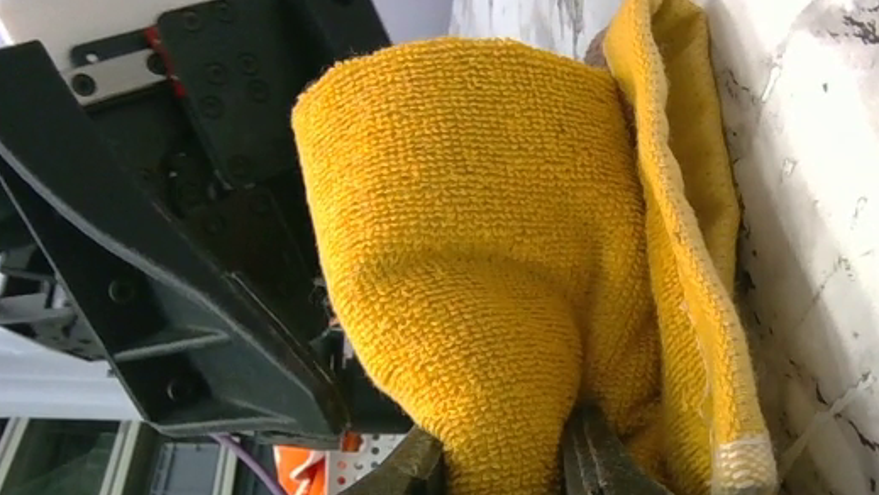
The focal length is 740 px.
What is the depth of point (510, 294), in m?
0.126
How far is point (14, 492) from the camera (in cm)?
212.2
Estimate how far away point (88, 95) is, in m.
0.182
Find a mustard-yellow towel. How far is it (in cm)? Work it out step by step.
Position in the image: (525, 221)
Endpoints: (384, 390), (730, 300)
Size in the image = sqrt((730 - 384)^2 + (390 - 300)^2) = 358 px
Physical size ≈ 5.9 cm
Distance = focal length * physical size / size in the image = 740 * 5.9 / 358 = 12.2 cm
